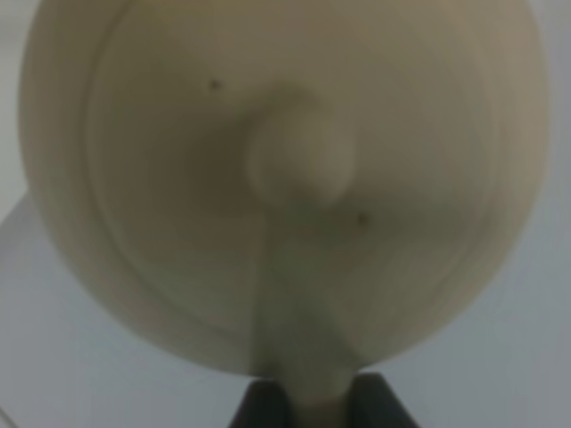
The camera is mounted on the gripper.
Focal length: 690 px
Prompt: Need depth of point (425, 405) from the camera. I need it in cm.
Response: ~35.2 cm.

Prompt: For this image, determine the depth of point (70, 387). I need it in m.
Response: ~0.384 m.

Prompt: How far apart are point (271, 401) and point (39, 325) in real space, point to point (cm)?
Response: ~32.3 cm.

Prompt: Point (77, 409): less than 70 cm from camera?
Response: Yes.

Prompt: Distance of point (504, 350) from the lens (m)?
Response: ~0.323 m.

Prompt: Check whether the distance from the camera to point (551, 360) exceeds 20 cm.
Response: Yes.

